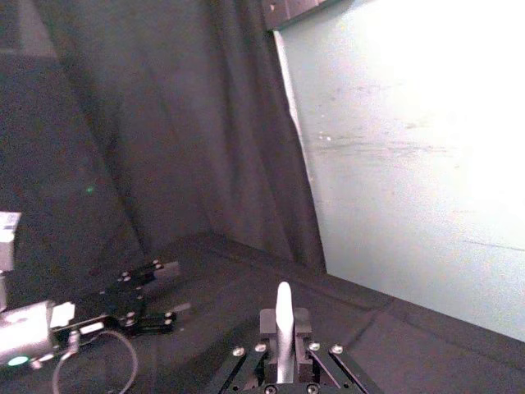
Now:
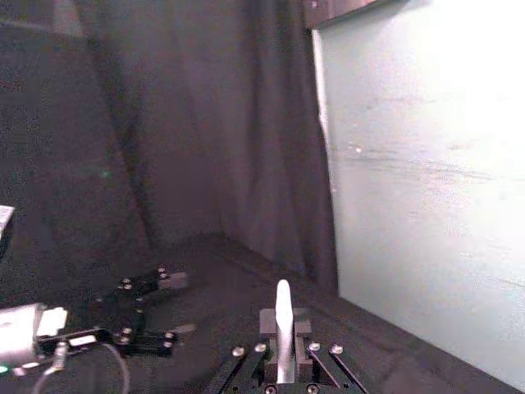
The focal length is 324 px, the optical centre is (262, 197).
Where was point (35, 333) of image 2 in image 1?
[49, 326]
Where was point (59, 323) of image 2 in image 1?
[69, 316]
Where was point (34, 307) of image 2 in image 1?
[44, 304]
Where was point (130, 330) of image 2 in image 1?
[133, 313]
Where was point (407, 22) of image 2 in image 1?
[357, 17]
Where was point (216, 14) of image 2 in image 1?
[181, 24]
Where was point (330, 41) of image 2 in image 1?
[291, 40]
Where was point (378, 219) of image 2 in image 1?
[354, 201]
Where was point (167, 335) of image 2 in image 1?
[167, 314]
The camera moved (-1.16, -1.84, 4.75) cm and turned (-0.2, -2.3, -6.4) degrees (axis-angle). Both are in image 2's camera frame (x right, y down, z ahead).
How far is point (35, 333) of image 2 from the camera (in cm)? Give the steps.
Match in image 1: (49, 326)
Lens distortion: small
Without the rotation = (49, 326) rotated by (0.2, 2.3, 6.4) degrees = (55, 298)
Disparity in y = 298 - 333 = -35 px
Pixels from centre = 298 - 197 = 101 px
Depth = (focal length · move down - pixels from centre · move ahead) / disparity = (324 · (-1.84) - 101 · 4.75) / (-35) = (-596.16 - 479.75) / (-35) = -1075.91 / (-35) = 30.7 cm
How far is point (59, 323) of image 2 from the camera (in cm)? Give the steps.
Match in image 1: (69, 316)
Lens distortion: small
Without the rotation = (69, 316) rotated by (0.2, 2.3, 6.4) degrees = (75, 291)
Disparity in y = 291 - 323 = -32 px
Pixels from centre = 291 - 197 = 94 px
Depth = (focal length · move down - pixels from centre · move ahead) / disparity = (324 · (-1.84) - 94 · 4.75) / (-32) = (-596.16 - 446.5) / (-32) = -1042.66 / (-32) = 32.6 cm
